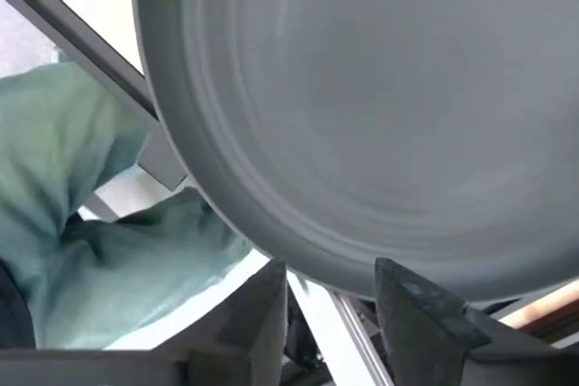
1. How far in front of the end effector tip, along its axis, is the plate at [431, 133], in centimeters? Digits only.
9.4
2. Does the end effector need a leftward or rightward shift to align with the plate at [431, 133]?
right
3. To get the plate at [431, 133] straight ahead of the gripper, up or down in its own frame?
up
